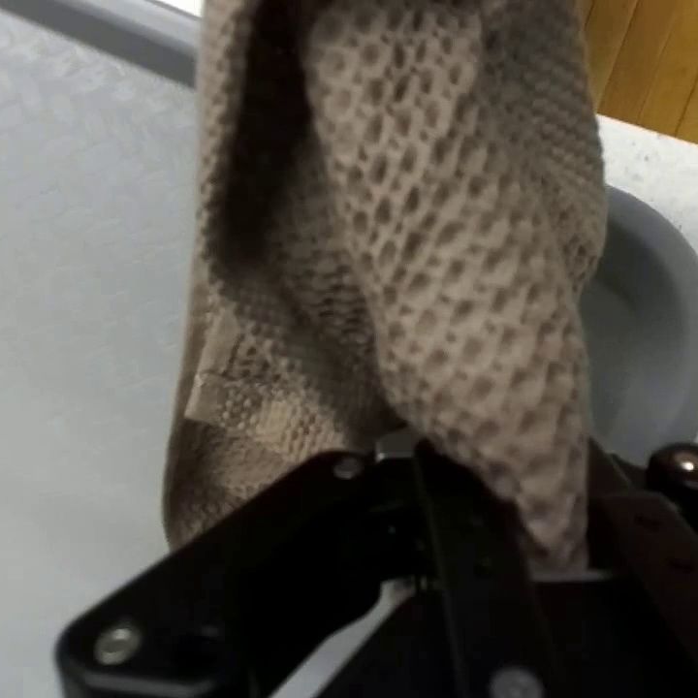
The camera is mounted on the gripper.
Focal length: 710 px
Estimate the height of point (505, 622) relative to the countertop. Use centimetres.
17.6 centimeters

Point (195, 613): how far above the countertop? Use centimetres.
16.8 centimeters

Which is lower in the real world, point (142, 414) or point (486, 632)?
Point (142, 414)

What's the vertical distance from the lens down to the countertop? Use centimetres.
24.8 centimeters

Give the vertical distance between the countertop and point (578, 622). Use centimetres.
16.6 centimeters

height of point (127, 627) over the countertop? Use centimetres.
17.2 centimeters

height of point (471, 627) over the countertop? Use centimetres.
17.7 centimeters

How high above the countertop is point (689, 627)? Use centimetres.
17.4 centimeters

